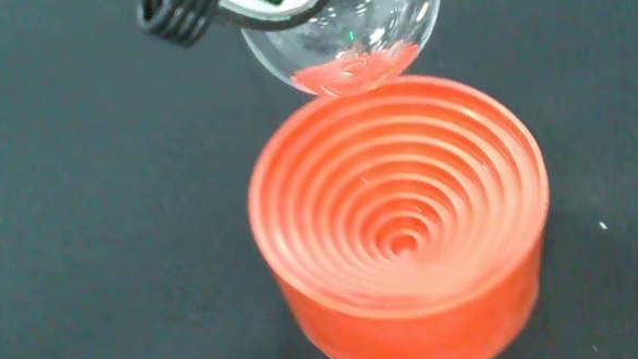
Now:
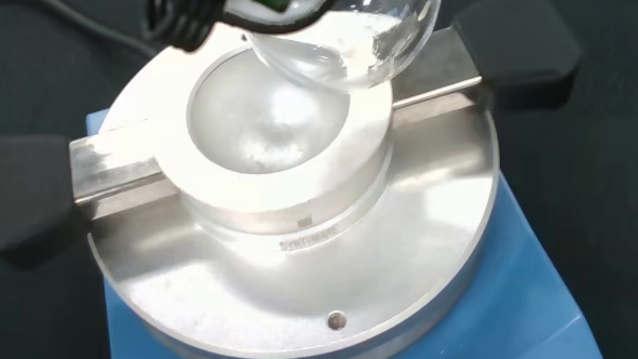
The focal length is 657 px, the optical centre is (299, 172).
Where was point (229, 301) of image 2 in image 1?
out of view
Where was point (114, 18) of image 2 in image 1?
out of view
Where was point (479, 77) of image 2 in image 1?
out of view
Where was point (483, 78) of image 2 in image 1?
out of view
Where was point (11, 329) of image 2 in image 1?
out of view
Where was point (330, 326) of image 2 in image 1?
out of view
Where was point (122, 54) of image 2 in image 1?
out of view
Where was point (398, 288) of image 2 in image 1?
out of view
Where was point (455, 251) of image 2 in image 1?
out of view
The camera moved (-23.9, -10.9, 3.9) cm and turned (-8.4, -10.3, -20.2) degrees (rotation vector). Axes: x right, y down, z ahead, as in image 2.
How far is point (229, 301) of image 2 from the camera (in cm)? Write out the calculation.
Same point in image 1: out of view, so can't triangulate
Depth by eye: about 21.1 cm
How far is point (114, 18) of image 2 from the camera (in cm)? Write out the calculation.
Same point in image 1: out of view, so can't triangulate
Depth by eye: about 39.4 cm
